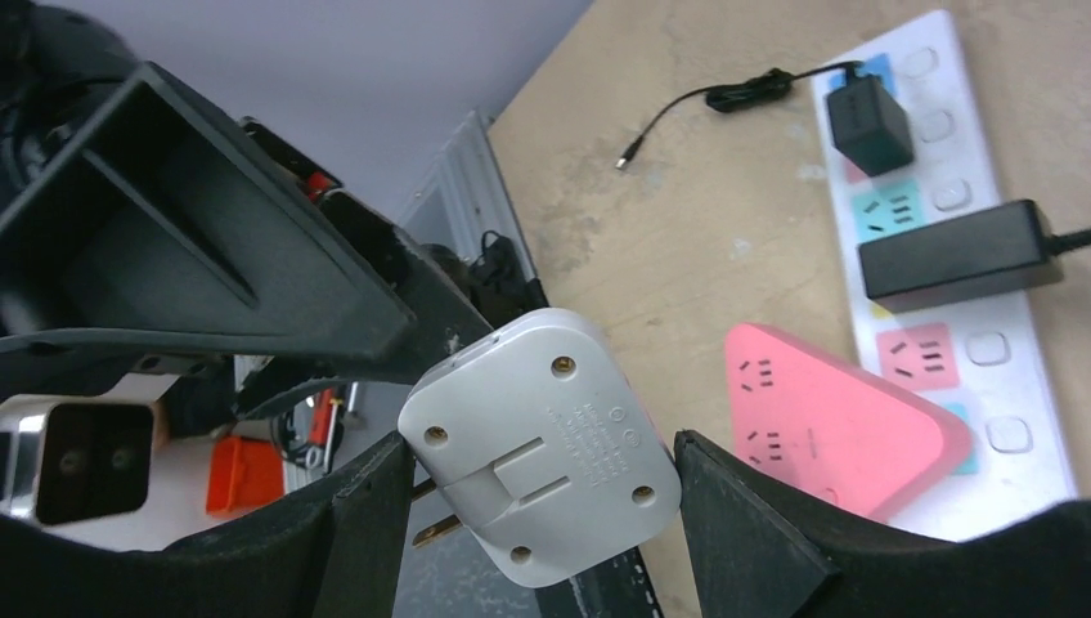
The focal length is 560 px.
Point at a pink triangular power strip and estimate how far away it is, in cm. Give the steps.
Location: (851, 438)
Endpoints: (729, 380), (938, 480)
Size in pixels = √((938 − 729)² + (480 − 380)²) = 232 px
True size ≈ 11.8 cm
Distance from the camera = focal length × true size ÷ size in pixels = 560 × 11.8 ÷ 232 = 28.5 cm
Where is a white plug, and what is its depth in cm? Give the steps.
Location: (524, 424)
Endpoints: (451, 503), (635, 399)
Size in pixels = √((635 − 451)² + (503 − 399)²) = 211 px
True size ≈ 4.7 cm
Distance from the camera = focal length × true size ÷ size in pixels = 560 × 4.7 ÷ 211 = 12.5 cm
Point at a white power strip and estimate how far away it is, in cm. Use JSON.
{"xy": [956, 350], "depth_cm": 28.3}
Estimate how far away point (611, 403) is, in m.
0.12
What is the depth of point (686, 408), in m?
0.42
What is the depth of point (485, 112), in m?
0.68
